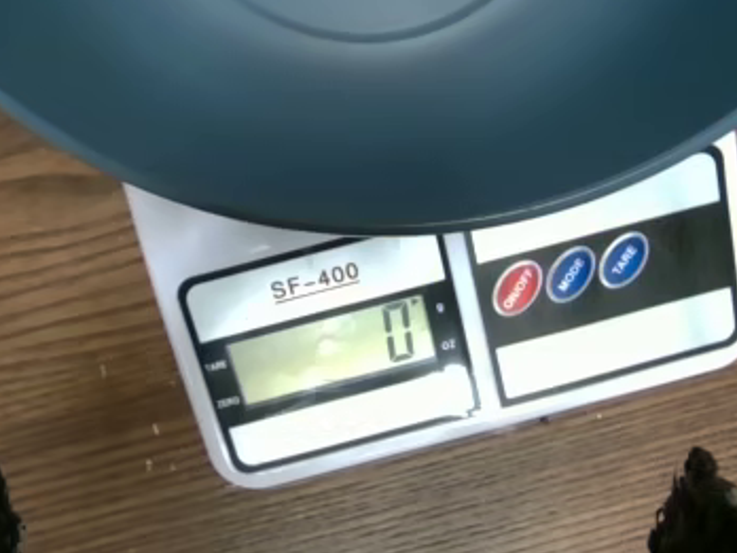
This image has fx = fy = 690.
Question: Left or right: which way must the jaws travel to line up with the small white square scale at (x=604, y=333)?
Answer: right

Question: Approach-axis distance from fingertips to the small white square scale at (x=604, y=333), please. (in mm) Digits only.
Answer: 86

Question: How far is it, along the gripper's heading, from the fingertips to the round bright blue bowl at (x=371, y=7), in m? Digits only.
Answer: 0.092

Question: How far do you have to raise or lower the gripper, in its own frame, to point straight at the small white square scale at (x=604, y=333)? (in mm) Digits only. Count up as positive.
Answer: -26

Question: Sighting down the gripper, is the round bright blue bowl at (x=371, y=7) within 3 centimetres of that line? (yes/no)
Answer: No

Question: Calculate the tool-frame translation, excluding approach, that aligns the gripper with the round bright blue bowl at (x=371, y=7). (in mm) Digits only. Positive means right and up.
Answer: 5, 56

